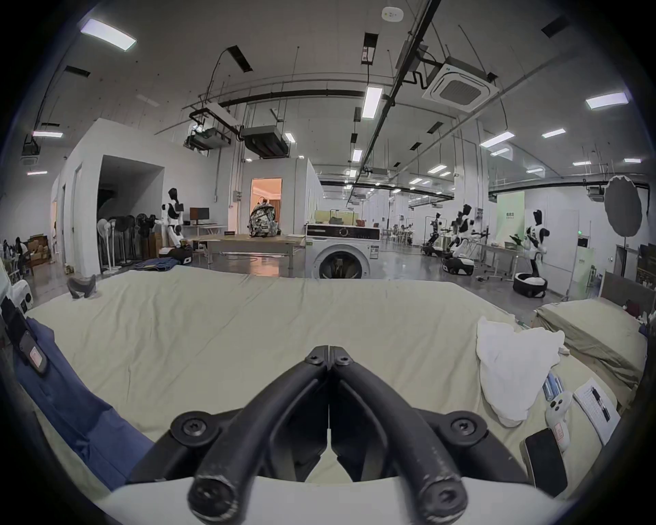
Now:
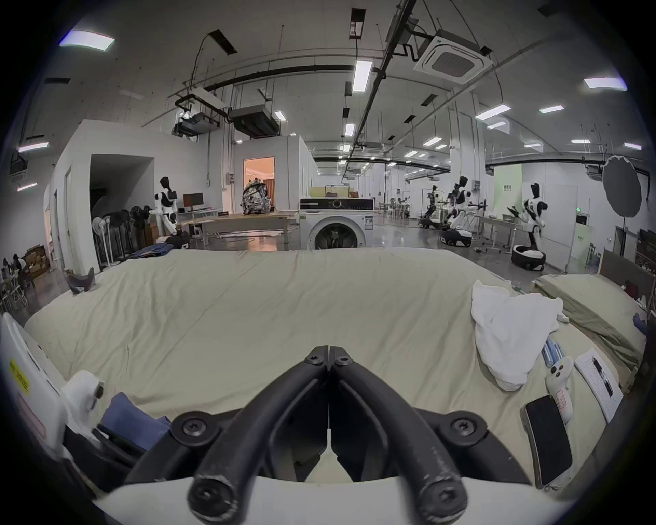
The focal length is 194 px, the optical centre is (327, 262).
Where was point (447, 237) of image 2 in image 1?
[449, 266]
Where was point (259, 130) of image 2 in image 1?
[269, 150]
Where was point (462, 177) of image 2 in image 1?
[466, 206]
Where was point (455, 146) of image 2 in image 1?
[459, 173]
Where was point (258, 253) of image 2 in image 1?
[263, 278]
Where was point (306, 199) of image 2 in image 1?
[313, 225]
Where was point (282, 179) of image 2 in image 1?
[288, 201]
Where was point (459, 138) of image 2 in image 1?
[463, 165]
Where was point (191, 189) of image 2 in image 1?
[198, 203]
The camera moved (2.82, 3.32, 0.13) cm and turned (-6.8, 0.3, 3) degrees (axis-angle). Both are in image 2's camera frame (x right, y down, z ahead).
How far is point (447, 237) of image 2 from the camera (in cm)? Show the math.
Match in image 1: (449, 266)
Lens distortion: too large to triangulate
Estimated depth ≈ 360.5 cm
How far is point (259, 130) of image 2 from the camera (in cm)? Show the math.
Match in image 1: (269, 150)
Lens distortion: too large to triangulate
Estimated depth ≈ 472.4 cm
